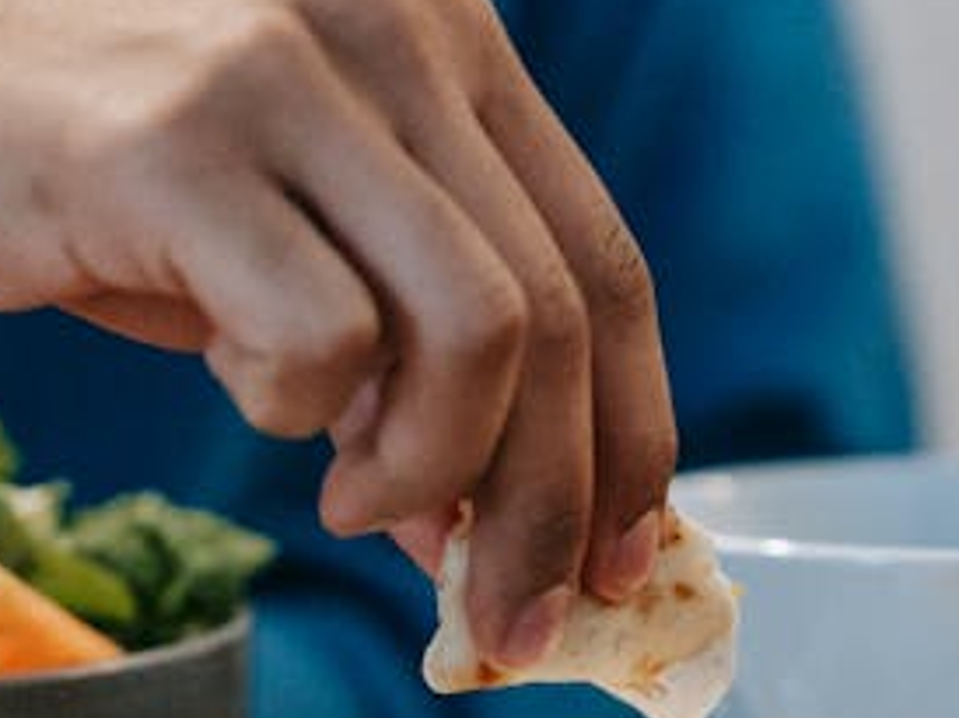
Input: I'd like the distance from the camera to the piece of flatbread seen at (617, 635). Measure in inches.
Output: 39.5 in
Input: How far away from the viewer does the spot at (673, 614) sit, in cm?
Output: 100.8 cm
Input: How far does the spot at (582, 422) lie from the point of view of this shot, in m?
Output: 0.959 m
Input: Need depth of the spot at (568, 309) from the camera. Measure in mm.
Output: 950 mm
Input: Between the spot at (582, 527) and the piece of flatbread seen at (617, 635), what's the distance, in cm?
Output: 4.1 cm
